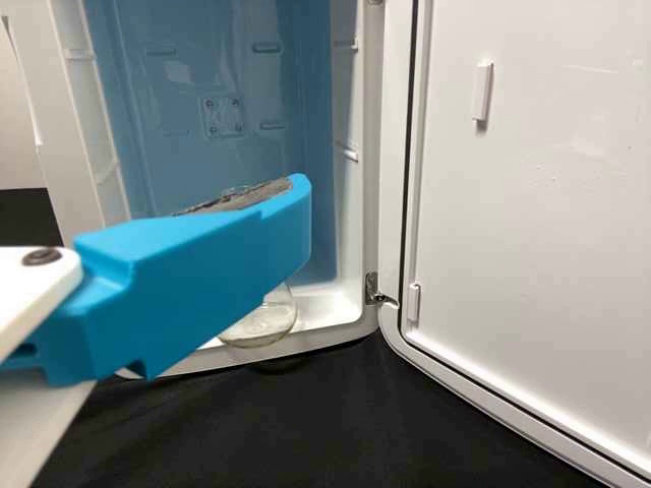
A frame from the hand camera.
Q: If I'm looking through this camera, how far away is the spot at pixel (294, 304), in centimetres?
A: 46.0 centimetres
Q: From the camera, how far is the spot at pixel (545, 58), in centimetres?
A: 25.2 centimetres
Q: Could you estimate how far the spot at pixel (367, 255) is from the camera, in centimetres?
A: 40.9 centimetres
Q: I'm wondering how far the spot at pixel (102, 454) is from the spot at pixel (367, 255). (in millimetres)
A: 266 millimetres
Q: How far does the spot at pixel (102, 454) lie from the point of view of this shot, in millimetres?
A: 340 millimetres
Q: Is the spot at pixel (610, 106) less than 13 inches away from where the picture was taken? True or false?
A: true
